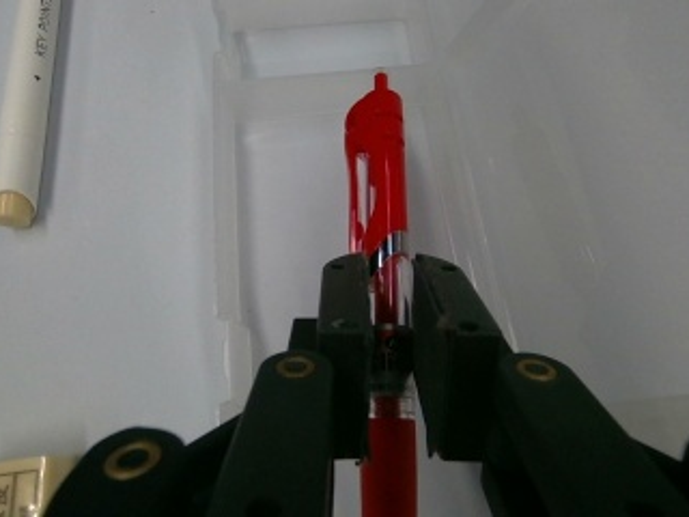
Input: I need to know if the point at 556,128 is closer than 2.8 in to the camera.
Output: No
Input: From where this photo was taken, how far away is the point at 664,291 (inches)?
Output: Approx. 5.6 in
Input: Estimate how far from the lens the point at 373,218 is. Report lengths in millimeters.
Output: Approx. 95 mm
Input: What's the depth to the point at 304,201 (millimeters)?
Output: Approx. 153 mm
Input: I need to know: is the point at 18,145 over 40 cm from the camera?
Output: No
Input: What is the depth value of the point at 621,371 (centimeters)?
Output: Approx. 13.5 cm
